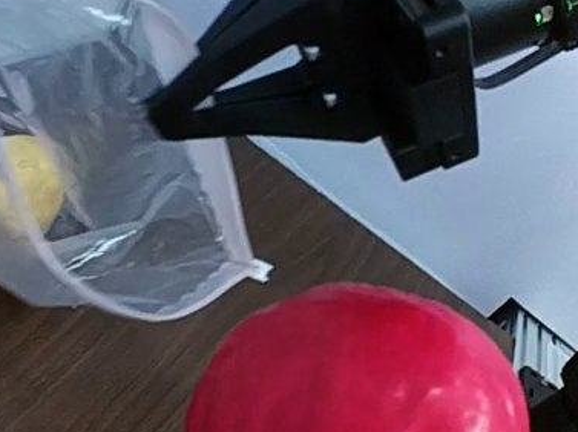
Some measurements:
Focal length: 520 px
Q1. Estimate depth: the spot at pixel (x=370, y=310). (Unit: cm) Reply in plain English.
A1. Looking through the camera, the spot at pixel (x=370, y=310) is about 8.6 cm away.

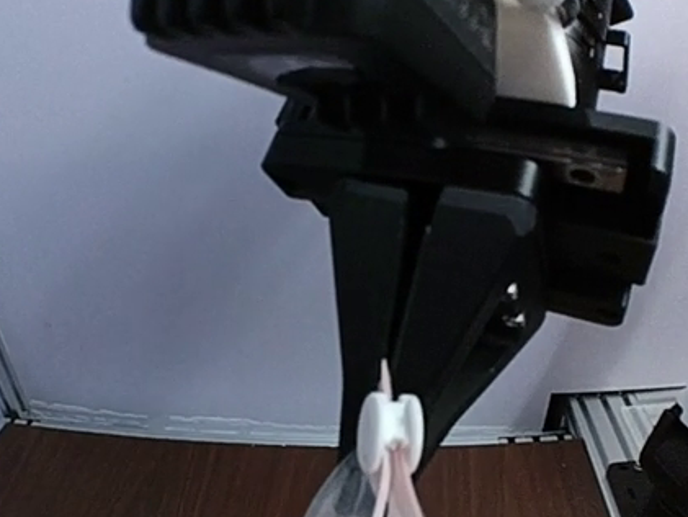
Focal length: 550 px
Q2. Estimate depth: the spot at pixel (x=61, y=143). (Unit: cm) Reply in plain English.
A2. Looking through the camera, the spot at pixel (x=61, y=143) is about 50.4 cm away.

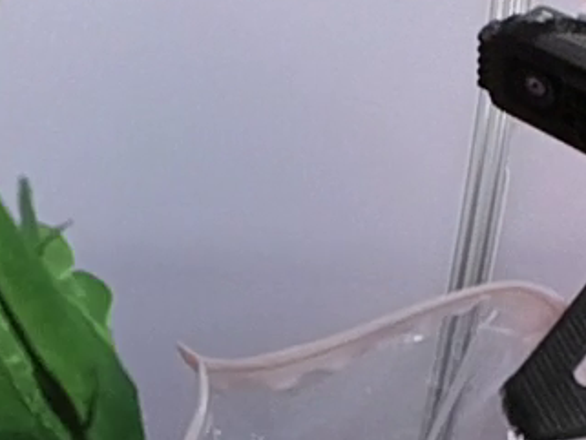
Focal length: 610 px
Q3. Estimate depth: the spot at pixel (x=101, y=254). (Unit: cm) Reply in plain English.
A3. Looking through the camera, the spot at pixel (x=101, y=254) is about 47.7 cm away.

